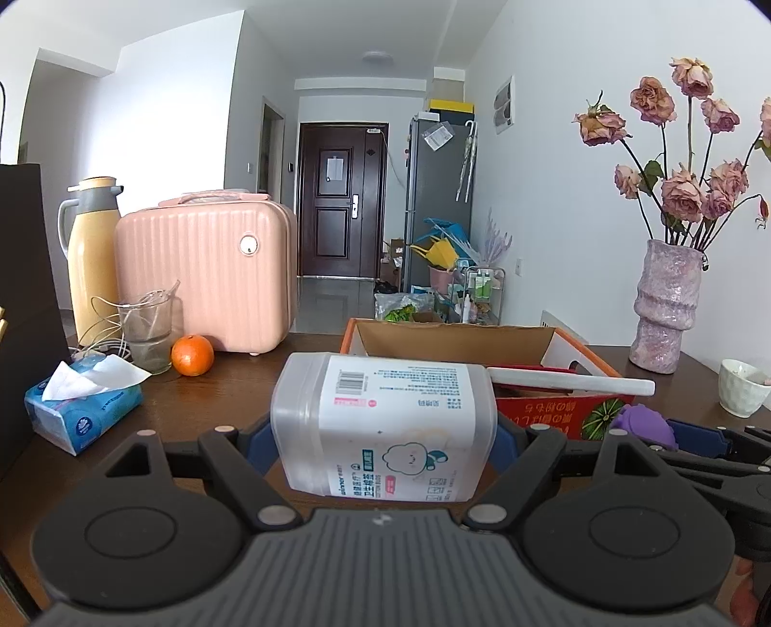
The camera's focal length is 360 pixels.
The span of the printed label @ (397, 423) from edge to edge is 5.2 cm.
The range from the camera to the pink suitcase @ (229, 247) is 47.6 cm.
The estimated depth of the red cardboard box @ (582, 414) from the camera is 32.6 cm.
From the lens, the printed label @ (397, 423) is about 11.6 cm away.
